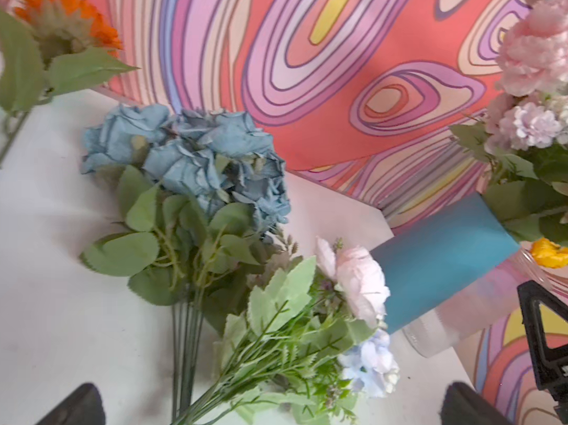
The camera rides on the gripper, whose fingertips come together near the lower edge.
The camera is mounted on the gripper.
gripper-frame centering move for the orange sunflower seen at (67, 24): 19.8 cm left, 8.2 cm up
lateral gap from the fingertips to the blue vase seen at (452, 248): 19.6 cm right
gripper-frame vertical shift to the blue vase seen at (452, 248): 11.8 cm down
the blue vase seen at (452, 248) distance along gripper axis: 25.2 cm
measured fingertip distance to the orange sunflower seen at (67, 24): 39.3 cm
